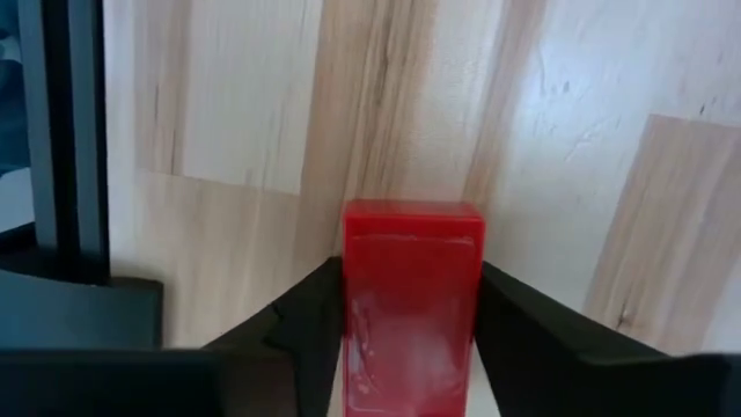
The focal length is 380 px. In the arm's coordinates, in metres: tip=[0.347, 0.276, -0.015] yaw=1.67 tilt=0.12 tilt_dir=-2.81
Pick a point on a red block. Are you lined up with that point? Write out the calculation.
Red block: at (411, 249)
Where the gripper would land: (407, 275)
Gap right in the picture ≈ 0.000 m
Gap up in the picture ≈ 0.016 m
Picture right, in the arm's axes = (cos(yaw), sin(yaw)) = (cos(1.67), sin(1.67)) = (-0.099, 0.995)
Picture up, in the arm's axes = (-sin(yaw), cos(yaw)) = (-0.995, -0.099)
Move = gap right × picture right + gap up × picture up = 0.000 × (-0.099, 0.995) + 0.016 × (-0.995, -0.099) = (-0.016, -0.002) m
Target = tip + move = (0.347, 0.276) + (-0.016, -0.002) = (0.331, 0.274) m
Length of the move = √((-0.016)² + (-0.002)²) = 0.016 m
Lined up (within 0.02 m)? 0.016 < 0.02, so yes
